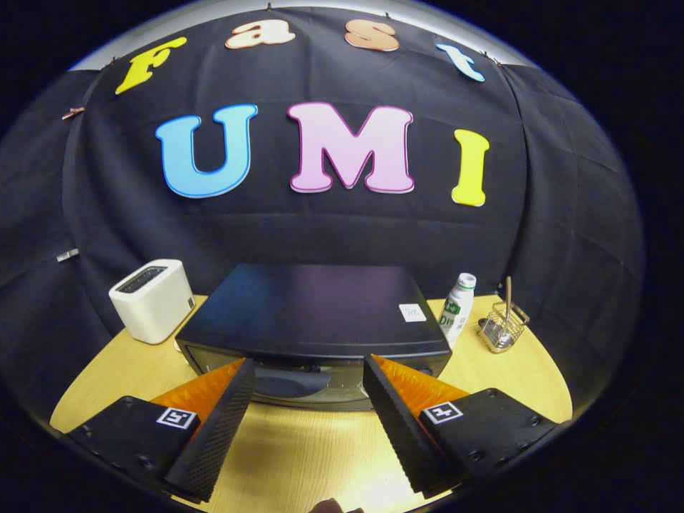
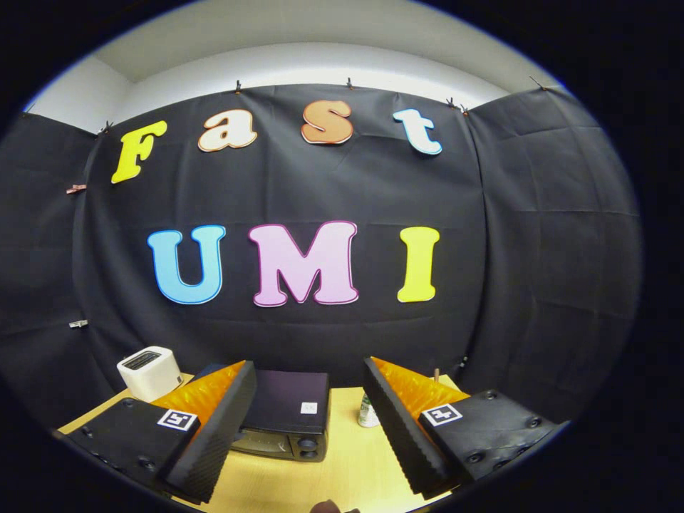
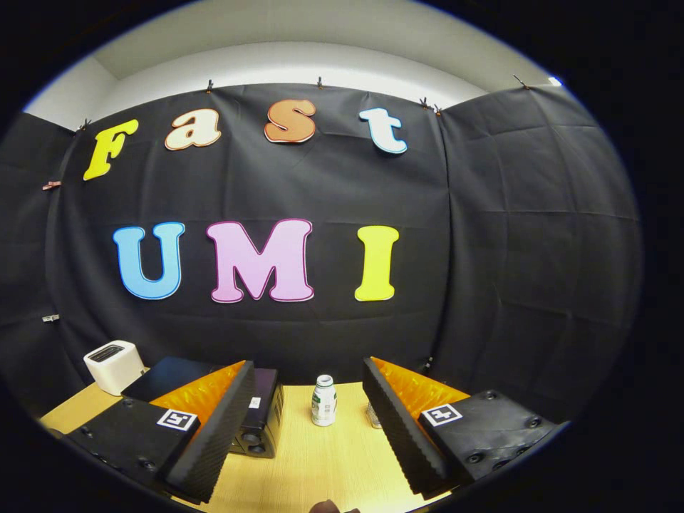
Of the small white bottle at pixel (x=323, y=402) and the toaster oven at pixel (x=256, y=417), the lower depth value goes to the toaster oven.
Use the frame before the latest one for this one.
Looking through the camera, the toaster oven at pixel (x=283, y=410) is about 32.9 centimeters away.
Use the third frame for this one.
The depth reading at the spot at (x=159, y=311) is 64.7 centimeters.
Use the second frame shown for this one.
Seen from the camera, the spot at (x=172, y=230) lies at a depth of 68.7 centimeters.
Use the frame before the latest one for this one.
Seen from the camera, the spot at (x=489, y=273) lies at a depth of 87.6 centimeters.
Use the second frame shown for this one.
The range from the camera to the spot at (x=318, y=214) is 76.8 centimeters.
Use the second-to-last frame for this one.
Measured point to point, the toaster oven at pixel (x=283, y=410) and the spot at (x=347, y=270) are 54.8 centimeters apart.
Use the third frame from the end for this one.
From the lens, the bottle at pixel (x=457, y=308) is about 39.6 centimeters away.
